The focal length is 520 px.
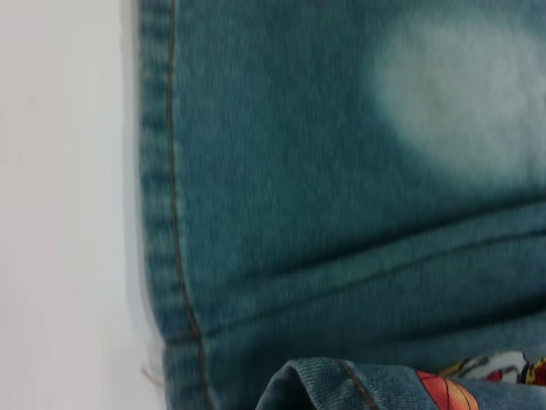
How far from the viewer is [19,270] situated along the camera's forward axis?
0.643ft

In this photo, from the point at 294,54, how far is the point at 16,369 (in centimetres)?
18.1

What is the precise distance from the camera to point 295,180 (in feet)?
0.80

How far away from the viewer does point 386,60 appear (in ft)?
0.89

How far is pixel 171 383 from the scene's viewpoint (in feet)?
0.69

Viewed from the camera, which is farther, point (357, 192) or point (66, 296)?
point (357, 192)

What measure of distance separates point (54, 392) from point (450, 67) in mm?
248

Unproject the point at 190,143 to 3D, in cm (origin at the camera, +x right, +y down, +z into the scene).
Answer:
(-3.3, -2.8, 22.7)

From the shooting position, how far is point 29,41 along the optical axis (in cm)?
21.0

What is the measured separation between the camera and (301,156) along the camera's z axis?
0.24 m

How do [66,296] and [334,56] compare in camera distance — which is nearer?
[66,296]

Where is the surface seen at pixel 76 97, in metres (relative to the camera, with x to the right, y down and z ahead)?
(-0.078, -0.045, 0.214)

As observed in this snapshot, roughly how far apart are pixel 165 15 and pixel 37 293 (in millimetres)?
130

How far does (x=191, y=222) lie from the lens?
22.1 cm

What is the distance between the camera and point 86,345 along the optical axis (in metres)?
0.20

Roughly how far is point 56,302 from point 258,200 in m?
0.09

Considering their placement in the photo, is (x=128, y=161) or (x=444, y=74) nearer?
(x=128, y=161)

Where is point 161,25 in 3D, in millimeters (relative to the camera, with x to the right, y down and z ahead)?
(-47, -81, 232)

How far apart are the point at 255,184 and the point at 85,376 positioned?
104mm

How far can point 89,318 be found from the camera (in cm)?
20.4

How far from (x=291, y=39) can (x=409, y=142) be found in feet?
0.26
